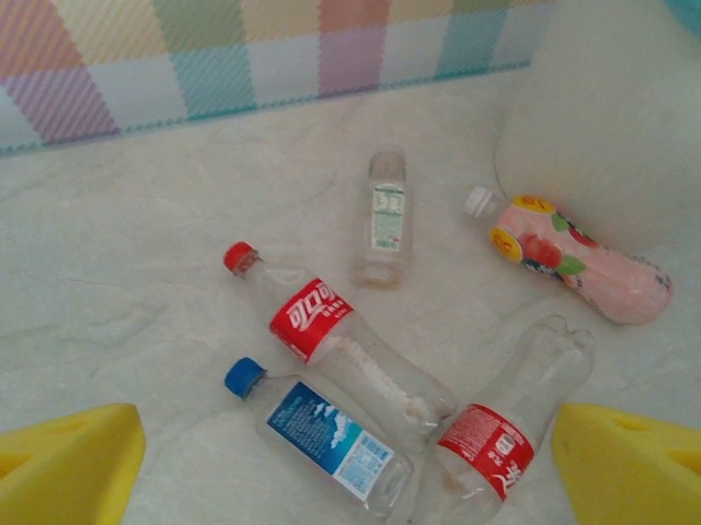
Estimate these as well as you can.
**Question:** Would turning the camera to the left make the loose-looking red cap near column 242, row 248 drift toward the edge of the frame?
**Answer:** No.

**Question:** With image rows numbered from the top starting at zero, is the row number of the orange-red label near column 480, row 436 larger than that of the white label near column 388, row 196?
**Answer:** Yes.

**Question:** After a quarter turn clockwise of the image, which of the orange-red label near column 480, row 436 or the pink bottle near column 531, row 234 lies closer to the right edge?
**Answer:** The pink bottle.

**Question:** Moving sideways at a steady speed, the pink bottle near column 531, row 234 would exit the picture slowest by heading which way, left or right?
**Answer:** Left.

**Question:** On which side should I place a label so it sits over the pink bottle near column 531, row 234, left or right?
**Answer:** Right.

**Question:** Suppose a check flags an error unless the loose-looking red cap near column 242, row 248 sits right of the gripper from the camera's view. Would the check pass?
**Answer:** No.

